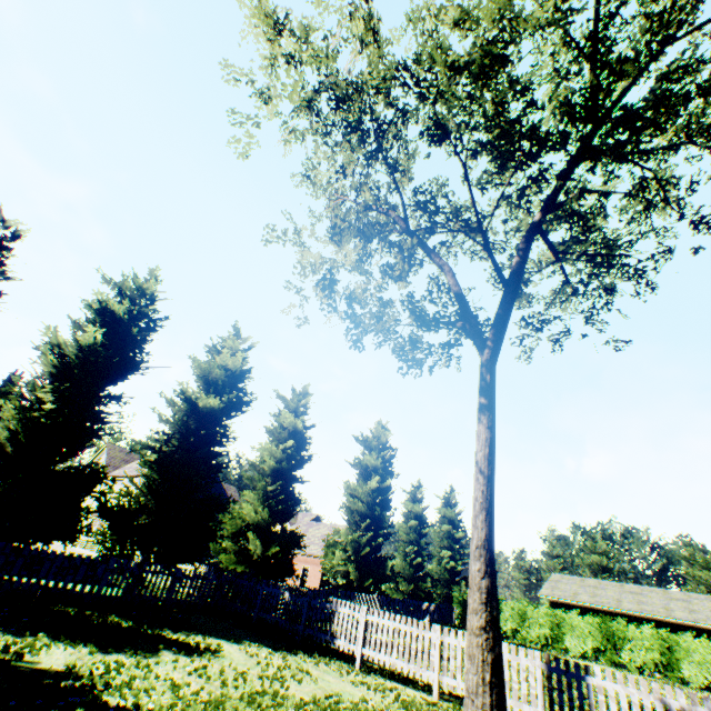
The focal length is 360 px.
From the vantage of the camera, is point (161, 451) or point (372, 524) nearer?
point (161, 451)

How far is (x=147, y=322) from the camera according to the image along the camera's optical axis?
1560 cm

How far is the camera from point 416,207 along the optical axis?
14.6 m

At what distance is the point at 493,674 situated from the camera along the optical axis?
7.08 metres

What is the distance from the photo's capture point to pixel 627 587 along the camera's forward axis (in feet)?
102

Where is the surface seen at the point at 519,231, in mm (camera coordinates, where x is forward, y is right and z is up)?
(13734, 6331, 4786)

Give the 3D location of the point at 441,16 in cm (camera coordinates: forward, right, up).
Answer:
(1014, 246, 968)

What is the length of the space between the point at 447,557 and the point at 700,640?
727 inches

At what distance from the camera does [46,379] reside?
527 inches

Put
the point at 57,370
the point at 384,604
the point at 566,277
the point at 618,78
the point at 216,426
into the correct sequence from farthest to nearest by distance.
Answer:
the point at 384,604 > the point at 216,426 > the point at 566,277 > the point at 57,370 > the point at 618,78

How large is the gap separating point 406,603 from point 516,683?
20.0 m

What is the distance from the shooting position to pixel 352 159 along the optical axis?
17984 millimetres

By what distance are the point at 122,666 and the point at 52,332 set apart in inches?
447

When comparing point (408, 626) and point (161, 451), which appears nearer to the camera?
point (408, 626)

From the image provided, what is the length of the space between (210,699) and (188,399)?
12.1 meters

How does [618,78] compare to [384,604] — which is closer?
[618,78]

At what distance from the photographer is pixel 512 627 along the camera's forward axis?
93.8 ft

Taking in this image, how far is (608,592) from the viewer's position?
30109 mm

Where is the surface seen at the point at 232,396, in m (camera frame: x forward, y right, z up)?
(16.69, -5.76, -1.90)

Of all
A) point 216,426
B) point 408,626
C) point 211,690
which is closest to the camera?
point 211,690

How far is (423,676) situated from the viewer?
9250 millimetres

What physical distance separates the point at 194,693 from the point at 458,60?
597 inches

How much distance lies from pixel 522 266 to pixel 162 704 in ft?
43.2
